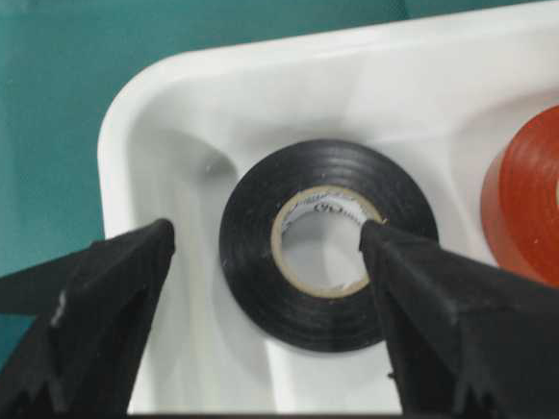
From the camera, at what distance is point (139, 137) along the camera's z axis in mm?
195

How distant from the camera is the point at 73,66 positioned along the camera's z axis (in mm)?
244

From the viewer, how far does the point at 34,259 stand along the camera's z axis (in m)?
0.219

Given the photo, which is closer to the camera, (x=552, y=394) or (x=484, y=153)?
(x=552, y=394)

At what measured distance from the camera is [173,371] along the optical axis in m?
0.179

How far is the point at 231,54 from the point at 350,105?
0.048m

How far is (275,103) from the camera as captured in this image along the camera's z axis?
0.699 ft

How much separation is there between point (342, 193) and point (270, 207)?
0.94 inches

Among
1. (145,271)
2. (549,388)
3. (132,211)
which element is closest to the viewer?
(549,388)

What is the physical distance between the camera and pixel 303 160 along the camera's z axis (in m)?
0.210

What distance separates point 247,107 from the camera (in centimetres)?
21.3

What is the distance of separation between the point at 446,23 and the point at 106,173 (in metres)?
0.118

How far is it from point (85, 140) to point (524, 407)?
19.3cm

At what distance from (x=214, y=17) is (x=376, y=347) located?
142 millimetres

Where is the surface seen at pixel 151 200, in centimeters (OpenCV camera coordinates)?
(-4.0, -0.3, 19.4)

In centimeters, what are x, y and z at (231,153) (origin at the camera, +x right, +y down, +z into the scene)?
(-1.7, -2.0, 22.7)

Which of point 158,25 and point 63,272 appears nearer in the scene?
point 63,272

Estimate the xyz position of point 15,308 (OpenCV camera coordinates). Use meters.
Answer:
(-0.038, 0.014, 0.090)

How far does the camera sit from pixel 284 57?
19.9 centimetres

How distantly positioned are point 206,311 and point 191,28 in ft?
0.374

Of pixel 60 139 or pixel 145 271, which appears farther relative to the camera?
pixel 60 139

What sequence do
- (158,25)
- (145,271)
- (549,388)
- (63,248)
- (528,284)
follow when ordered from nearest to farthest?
(549,388), (528,284), (145,271), (63,248), (158,25)

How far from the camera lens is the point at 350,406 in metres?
0.203
